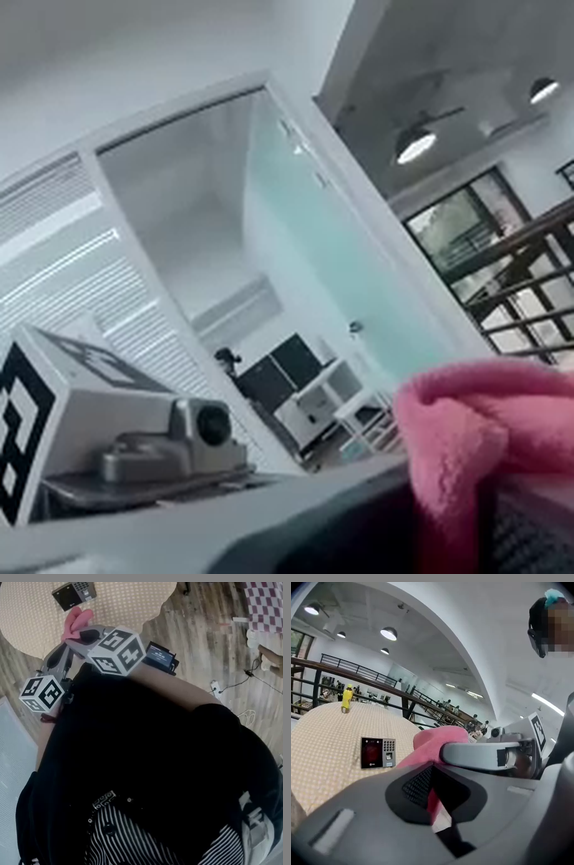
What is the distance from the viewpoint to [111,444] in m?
0.151

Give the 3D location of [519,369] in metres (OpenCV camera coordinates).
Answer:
(0.064, 0.025, 0.093)

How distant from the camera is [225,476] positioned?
16.7cm

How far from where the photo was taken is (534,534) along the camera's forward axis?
57 millimetres

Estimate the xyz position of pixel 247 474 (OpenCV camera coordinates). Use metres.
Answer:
(-0.022, 0.085, 0.176)

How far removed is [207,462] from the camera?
16.8 cm

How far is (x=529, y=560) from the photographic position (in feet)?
0.193

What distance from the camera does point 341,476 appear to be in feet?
0.301

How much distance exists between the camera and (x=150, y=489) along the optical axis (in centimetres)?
14.2

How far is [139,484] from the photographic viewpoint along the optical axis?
14.1cm

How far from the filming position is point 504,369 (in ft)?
0.308
